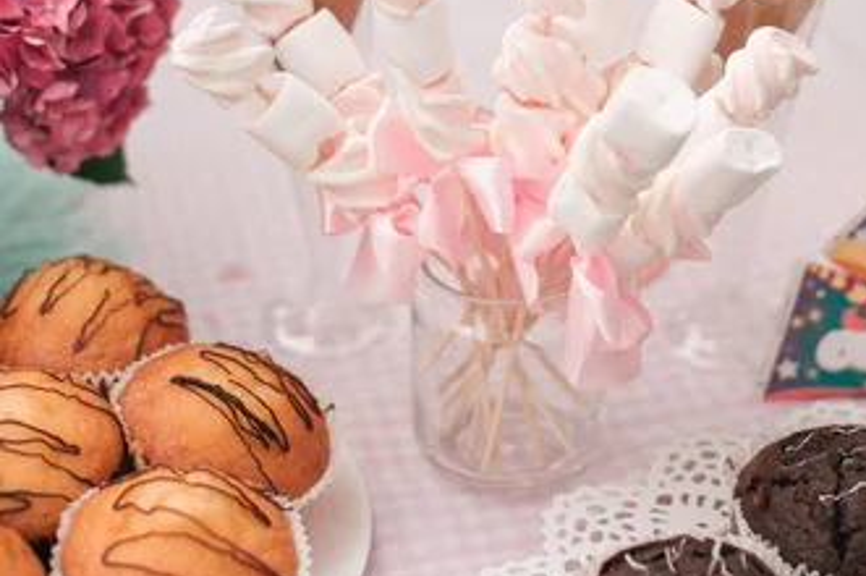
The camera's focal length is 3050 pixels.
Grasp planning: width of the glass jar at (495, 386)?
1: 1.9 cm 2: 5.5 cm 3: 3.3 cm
2
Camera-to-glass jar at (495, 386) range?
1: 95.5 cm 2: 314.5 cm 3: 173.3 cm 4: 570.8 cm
1
